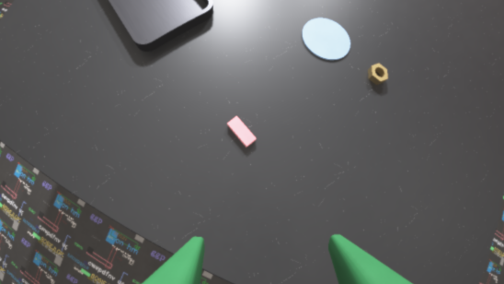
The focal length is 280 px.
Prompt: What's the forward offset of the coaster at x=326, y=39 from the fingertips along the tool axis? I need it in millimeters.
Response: 382 millimeters forward.

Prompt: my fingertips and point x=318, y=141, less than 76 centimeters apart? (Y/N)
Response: Y.

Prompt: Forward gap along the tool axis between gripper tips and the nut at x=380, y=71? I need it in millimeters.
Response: About 352 millimeters.

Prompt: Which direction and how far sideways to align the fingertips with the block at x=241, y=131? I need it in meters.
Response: Best guess: 0.015 meters to the left.

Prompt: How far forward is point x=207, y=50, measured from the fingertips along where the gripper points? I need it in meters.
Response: Approximately 0.364 meters.

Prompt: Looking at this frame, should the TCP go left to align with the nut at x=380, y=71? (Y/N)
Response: N.

